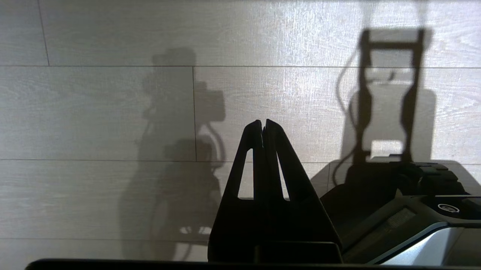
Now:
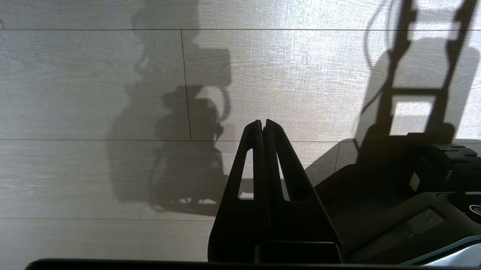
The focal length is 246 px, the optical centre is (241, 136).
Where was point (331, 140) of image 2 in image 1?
[322, 161]
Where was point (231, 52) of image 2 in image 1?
[233, 84]
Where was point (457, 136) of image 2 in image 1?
[433, 157]
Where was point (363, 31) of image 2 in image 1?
[342, 68]
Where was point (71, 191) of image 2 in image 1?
[82, 210]
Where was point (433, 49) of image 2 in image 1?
[400, 82]
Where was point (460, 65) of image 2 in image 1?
[424, 95]
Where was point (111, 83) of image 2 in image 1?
[131, 110]
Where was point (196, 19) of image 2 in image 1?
[205, 58]
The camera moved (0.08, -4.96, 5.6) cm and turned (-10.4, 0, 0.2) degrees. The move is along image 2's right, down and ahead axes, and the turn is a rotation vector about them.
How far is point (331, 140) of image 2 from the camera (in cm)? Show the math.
Same point in image 1: (322, 161)
Lens distortion: small
With the camera's turn undone = (322, 161) rotated by (10.4, 0, -0.2) degrees = (322, 116)
Parallax in y = 116 − 140 = -24 px
Pixels from centre = 116 − 136 = -20 px
Depth = (focal length × move down − pixels from centre × move ahead) / parallax = (246 × (-4.96) − (-20) × 5.6) / (-24) = (-1220.16 − (-112)) / (-24) = -1108.16 / (-24) = 46.2 cm
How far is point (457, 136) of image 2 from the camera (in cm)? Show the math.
Same point in image 1: (433, 157)
Lens distortion: small
With the camera's turn undone = (433, 157) rotated by (10.4, 0, -0.2) degrees = (433, 112)
Parallax in x = 433 − 457 = -24 px
Pixels from centre = 433 − 241 = 192 px
Depth = (focal length × move right − pixels from centre × move ahead) / parallax = (246 × 0.08 − 192 × 5.6) / (-24) = (19.68 − 1075.2) / (-24) = -1055.52 / (-24) = 44.0 cm
